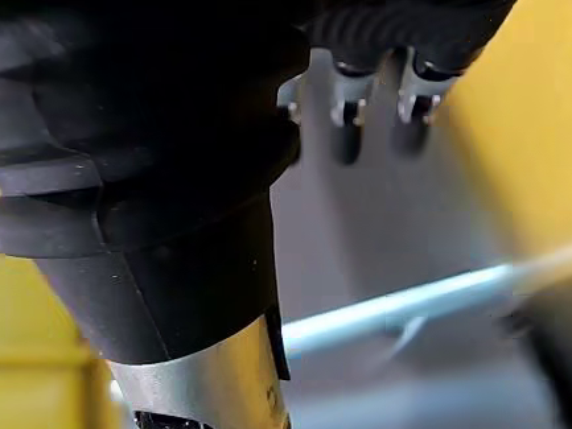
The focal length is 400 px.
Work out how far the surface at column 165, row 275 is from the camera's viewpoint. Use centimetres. 6.9 centimetres
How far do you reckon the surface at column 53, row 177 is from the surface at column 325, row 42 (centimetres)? 6.1 centimetres
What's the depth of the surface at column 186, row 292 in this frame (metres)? 0.073 metres
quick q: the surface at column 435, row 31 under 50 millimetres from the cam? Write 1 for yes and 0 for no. 0
